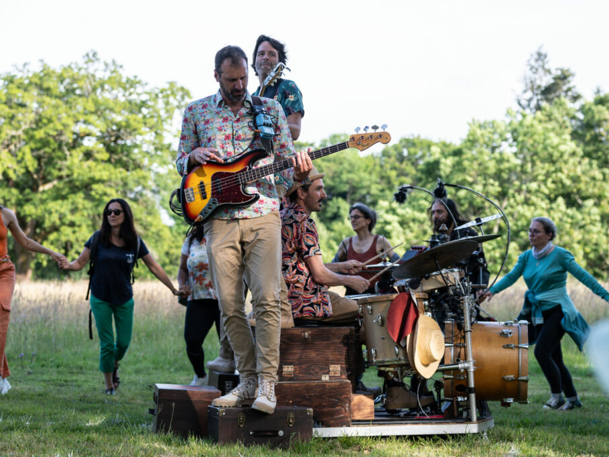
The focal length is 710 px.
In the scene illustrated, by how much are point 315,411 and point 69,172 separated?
89.0 feet

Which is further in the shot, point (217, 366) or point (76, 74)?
point (76, 74)

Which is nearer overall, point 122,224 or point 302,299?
point 302,299

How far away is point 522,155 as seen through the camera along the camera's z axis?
3651 cm

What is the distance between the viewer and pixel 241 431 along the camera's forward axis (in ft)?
15.2

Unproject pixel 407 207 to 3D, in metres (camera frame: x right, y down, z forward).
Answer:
(5.42, -1.11, 37.65)

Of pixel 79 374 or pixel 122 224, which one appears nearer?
pixel 122 224

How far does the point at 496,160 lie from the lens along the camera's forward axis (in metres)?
35.7

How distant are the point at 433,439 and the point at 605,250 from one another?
104 feet

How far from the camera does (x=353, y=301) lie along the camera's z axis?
5.63 m

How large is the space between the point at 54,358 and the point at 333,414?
6.31 meters

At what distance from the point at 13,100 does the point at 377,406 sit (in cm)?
2745

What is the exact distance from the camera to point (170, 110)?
106 ft

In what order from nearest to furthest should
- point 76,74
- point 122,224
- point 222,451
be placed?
point 222,451 < point 122,224 < point 76,74

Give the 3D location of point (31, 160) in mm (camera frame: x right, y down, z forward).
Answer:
(-11203, -2788, 29045)

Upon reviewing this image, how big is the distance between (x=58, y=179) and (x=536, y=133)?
22.9 m

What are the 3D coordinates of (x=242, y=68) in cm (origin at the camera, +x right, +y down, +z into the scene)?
(-41, -106, 469)

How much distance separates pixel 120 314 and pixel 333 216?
41509mm

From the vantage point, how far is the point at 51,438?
469 centimetres

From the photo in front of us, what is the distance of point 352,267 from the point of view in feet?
18.6

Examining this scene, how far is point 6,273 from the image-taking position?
282 inches

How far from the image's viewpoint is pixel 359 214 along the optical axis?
793 centimetres

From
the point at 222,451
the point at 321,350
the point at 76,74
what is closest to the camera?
the point at 222,451
